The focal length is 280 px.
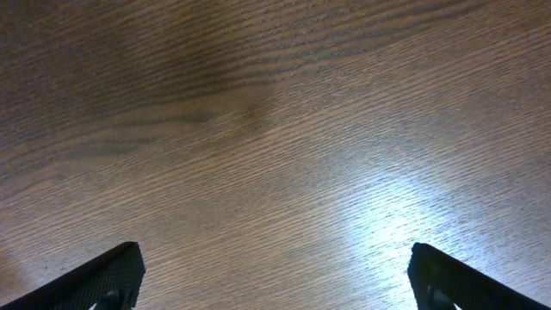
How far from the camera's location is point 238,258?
0.610ft

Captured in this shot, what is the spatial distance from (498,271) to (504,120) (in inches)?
4.17

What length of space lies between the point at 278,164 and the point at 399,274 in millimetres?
115

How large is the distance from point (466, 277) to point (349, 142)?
0.364 ft

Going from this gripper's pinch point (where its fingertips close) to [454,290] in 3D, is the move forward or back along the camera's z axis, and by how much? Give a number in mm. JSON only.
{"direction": "back", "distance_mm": 23}

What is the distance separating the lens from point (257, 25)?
0.158 meters

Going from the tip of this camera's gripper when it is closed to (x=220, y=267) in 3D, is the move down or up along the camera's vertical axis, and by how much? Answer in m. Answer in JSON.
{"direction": "down", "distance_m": 0.041}

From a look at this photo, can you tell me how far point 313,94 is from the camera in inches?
6.55

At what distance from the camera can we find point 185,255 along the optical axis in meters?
0.184

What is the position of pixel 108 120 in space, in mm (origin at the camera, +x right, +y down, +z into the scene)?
(-98, -20, 166)

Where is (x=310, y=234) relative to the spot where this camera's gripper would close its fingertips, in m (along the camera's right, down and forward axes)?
(0.025, 0.018, 0.089)

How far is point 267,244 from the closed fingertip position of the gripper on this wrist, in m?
0.093

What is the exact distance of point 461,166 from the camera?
178mm

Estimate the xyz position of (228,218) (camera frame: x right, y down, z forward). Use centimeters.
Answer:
(-2.9, 4.1, 18.0)

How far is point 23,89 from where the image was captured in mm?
161

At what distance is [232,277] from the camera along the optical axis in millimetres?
188

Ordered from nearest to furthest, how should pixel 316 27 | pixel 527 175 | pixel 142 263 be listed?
pixel 142 263, pixel 316 27, pixel 527 175

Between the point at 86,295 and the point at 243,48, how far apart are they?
5.35 inches

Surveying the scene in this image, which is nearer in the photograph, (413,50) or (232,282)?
(413,50)

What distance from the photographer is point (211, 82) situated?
16.4 centimetres

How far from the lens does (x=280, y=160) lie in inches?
6.84

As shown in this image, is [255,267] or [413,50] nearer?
[413,50]

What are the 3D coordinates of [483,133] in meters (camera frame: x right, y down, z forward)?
(0.132, -0.013, 0.174)

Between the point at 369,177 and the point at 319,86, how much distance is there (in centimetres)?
6.6

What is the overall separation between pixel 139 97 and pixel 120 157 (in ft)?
0.127

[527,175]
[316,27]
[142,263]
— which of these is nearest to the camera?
[142,263]
